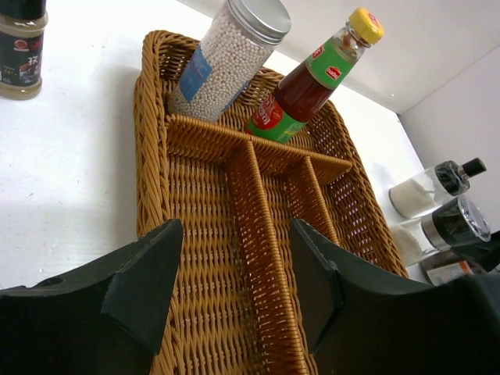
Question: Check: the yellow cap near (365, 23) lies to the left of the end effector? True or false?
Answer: false

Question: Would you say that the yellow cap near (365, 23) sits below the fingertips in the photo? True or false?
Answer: false

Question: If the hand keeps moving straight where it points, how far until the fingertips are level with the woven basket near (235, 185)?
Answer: roughly 129 millimeters

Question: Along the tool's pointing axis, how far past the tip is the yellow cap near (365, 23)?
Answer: roughly 190 millimeters

